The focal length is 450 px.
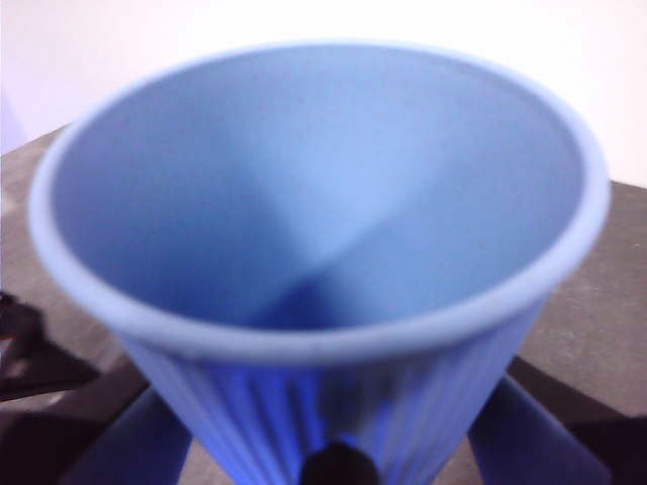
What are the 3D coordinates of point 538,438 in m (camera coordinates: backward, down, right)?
(-0.076, 0.033, 0.034)

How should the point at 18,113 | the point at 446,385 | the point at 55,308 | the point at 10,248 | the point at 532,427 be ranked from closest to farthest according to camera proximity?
the point at 446,385
the point at 532,427
the point at 55,308
the point at 10,248
the point at 18,113

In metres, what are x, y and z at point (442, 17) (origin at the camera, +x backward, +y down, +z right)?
(-0.637, -0.311, 0.154)

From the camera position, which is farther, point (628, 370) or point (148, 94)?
point (628, 370)

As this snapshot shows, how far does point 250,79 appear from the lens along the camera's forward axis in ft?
0.322

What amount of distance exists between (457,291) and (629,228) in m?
0.628

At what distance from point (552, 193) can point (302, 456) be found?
2.16 inches

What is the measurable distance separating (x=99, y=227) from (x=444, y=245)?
0.235 ft

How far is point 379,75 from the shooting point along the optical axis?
3.86 inches

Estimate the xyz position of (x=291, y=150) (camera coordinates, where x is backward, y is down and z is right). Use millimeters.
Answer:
(-109, -22, -10)

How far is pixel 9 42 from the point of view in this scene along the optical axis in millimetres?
1061

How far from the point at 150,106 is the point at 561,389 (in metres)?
0.092

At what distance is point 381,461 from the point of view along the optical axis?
0.071 meters

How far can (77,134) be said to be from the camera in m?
0.074

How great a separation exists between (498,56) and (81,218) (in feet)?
2.210

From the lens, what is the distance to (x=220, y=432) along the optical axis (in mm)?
68

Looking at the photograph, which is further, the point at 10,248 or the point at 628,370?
the point at 10,248

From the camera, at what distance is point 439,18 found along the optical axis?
2.098ft

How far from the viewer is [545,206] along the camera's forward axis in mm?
73

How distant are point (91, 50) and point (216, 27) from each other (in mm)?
345

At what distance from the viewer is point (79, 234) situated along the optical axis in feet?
0.228

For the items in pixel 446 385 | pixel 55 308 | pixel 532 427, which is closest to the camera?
pixel 446 385

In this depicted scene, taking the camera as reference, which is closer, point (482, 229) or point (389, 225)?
point (482, 229)
